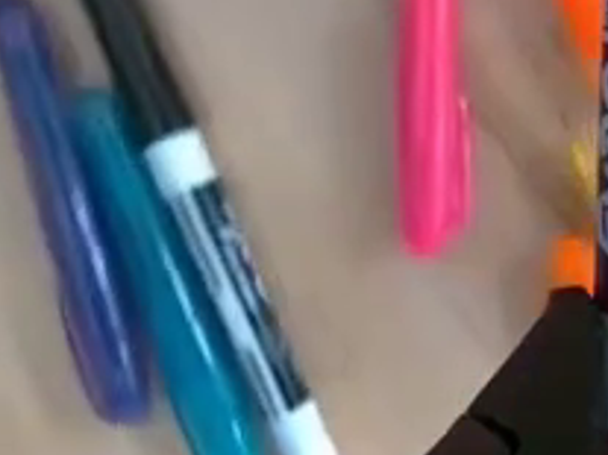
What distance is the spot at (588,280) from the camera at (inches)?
Maybe 7.6 in.

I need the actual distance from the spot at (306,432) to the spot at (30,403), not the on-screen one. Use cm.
Around 6.0 cm, point to point.

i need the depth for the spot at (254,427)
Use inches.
Around 8.2 in.

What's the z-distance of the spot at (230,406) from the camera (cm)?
Its depth is about 20.4 cm.

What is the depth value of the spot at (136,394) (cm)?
About 20.9 cm from the camera.

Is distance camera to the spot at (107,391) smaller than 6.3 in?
no

